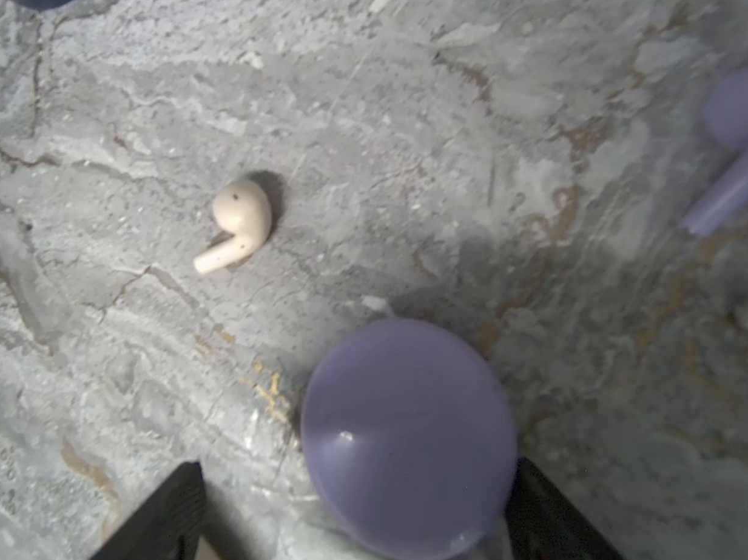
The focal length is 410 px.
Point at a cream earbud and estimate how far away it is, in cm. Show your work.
Position in the image: (243, 214)
Edge pixels: (225, 266), (253, 182)
Apparent size = √((253 - 225)² + (266 - 182)²) = 89 px
Actual size ≈ 2.5 cm
Distance from the camera = focal length × actual size / apparent size = 410 × 2.5 / 89 = 11.5 cm
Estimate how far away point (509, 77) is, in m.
0.101
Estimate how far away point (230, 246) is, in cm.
11.8
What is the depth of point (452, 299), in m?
0.104
